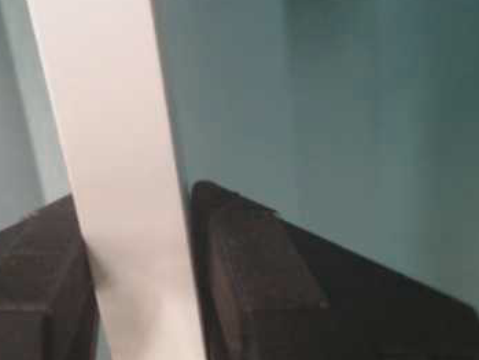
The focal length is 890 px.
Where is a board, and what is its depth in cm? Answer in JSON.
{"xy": [88, 22], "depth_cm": 10.5}
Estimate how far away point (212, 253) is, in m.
0.123
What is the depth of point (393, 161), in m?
0.351
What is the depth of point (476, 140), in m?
0.347
